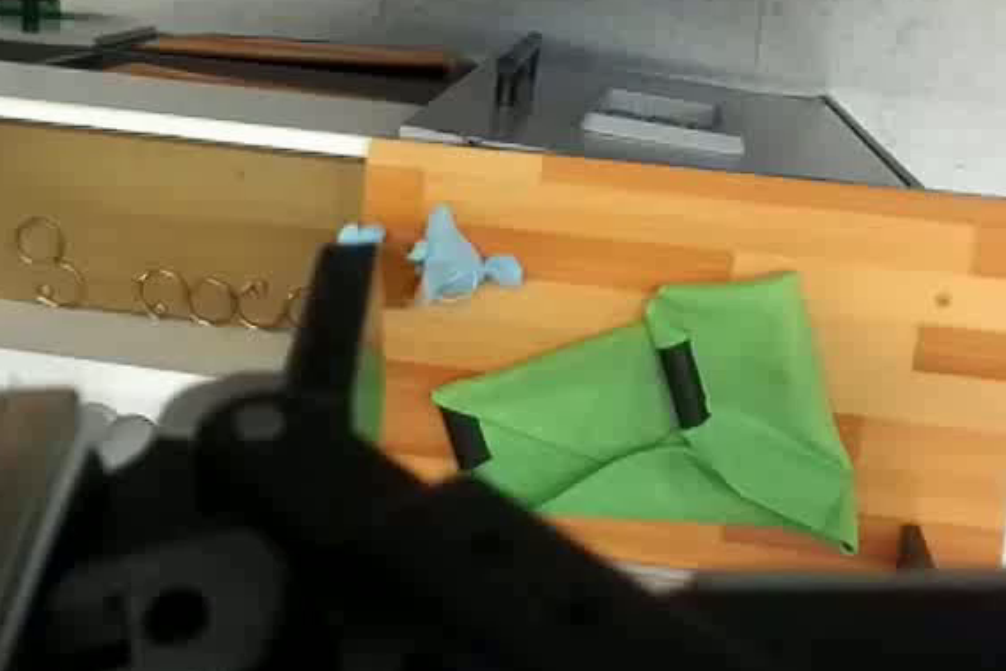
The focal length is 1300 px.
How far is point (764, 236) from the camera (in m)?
0.772
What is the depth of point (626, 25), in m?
1.383
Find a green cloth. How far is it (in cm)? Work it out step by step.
Location: (750, 402)
Opposite edges: (452, 451), (831, 412)
Size in pixels = sqrt((831 - 452)^2 + (451 - 412)^2) = 381 px
Physical size ≈ 23.4 cm
Depth = focal length * physical size / size in pixels = 1300 * 23.4 / 381 = 79.8 cm
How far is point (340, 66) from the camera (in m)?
1.251
